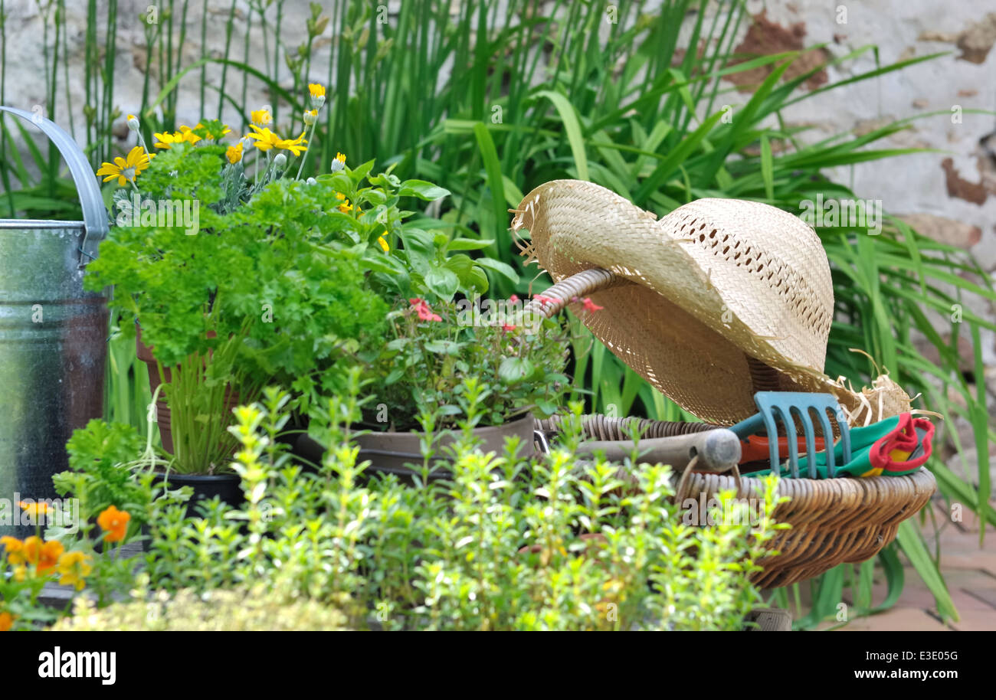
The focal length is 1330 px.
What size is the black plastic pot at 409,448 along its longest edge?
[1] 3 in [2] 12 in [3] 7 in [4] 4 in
3
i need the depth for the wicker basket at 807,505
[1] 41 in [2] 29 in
1
